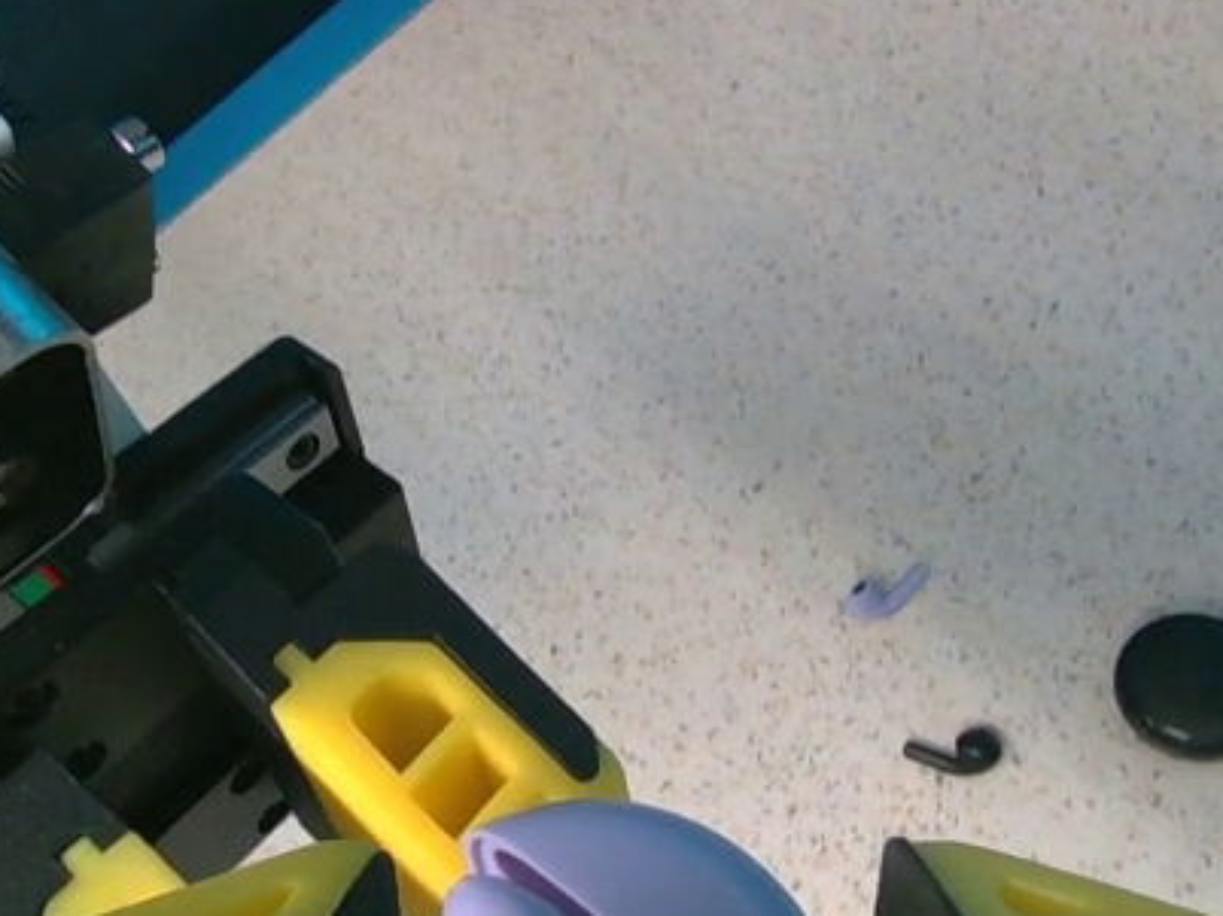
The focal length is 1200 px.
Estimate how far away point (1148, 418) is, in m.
0.451
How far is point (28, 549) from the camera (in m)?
0.121
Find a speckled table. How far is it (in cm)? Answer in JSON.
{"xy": [1102, 171], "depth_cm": 51.4}
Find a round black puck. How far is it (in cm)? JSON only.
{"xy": [1194, 683], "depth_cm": 38.1}
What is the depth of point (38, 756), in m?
0.131
